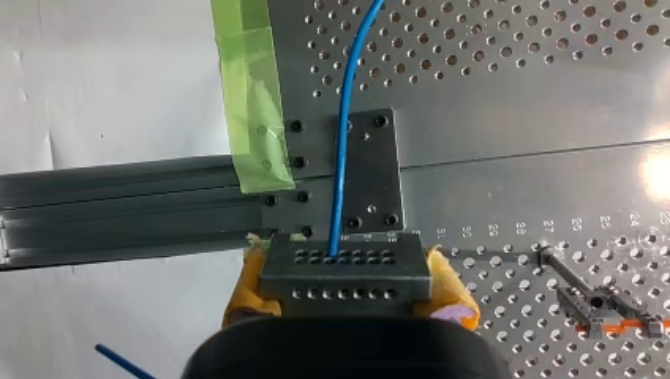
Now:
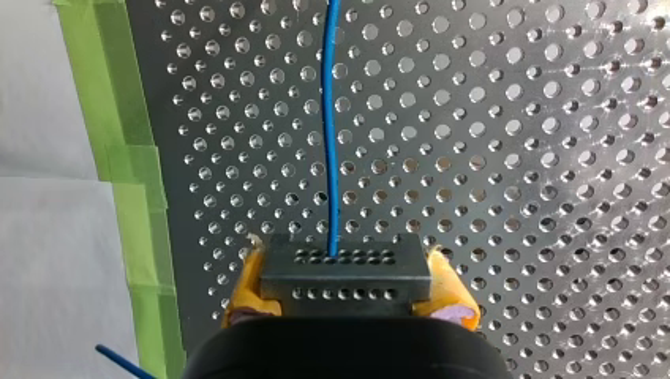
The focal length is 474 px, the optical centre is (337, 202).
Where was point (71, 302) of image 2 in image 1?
out of view
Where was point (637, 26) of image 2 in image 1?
out of view
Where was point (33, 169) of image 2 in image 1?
out of view
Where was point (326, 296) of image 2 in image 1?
moved
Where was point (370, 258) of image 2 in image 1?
on the gripper
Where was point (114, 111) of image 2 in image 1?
out of view
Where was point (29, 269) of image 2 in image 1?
out of view
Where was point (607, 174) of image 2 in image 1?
out of view
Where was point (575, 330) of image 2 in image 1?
out of view
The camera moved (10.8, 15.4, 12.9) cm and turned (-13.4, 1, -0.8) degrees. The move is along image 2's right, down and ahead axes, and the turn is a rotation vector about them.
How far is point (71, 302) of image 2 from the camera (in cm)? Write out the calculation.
In image 1: out of view, so can't triangulate
Estimated depth ≈ 39.4 cm
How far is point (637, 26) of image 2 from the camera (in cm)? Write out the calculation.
In image 1: out of view, so can't triangulate
Estimated depth ≈ 25.0 cm
